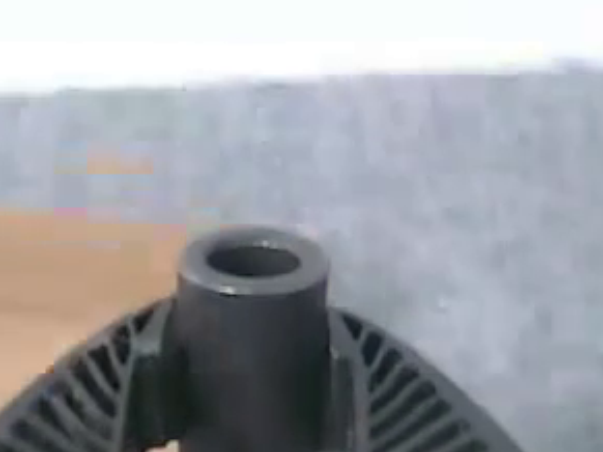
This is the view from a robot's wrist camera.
> Give me the range from the camera to the spot at (274,440). Round it.
5 inches
> Check whether the distance from the camera to the sleeve located at (245,430) is below 9.5 inches.
yes
> What's the 3D distance the spot at (425,280) to the sleeve located at (245,430)? Round it.
7 inches
> What's the distance from my viewpoint to the spot at (575,343)? Round it.
10 inches
> The spot at (106,245) is how far from the camera? Round it.
10 inches
